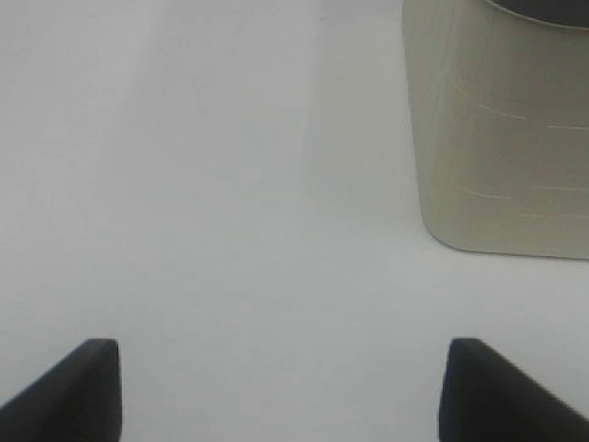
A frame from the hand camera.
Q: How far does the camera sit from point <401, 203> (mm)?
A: 496 mm
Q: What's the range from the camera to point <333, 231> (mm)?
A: 474 mm
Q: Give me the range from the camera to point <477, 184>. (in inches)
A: 16.1 in
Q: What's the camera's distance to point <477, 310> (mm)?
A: 437 mm
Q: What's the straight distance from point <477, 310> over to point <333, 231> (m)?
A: 0.115 m
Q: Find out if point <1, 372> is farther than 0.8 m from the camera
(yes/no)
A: no
